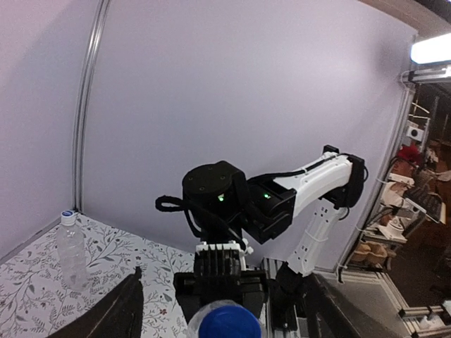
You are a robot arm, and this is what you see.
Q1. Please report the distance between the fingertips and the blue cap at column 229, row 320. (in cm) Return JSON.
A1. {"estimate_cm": 2.0}

